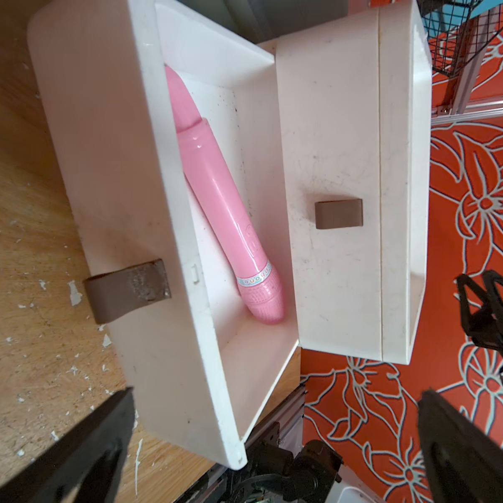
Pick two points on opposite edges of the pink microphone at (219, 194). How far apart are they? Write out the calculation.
Real size ~ 3.4 cm
Opposite edges: (199, 205), (236, 187)
Size in pixels = sqrt((236 - 199)**2 + (205 - 187)**2) = 41 px
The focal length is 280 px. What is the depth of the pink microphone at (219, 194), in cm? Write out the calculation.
Distance from the camera = focal length * real size / size in pixels = 280 * 3.4 / 41 = 23.2 cm
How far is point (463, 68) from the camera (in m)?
0.607
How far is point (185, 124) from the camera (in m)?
0.195
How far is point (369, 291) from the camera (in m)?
0.242
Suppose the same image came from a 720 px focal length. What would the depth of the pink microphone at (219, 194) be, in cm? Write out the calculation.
Distance from the camera = focal length * real size / size in pixels = 720 * 3.4 / 41 = 59.7 cm
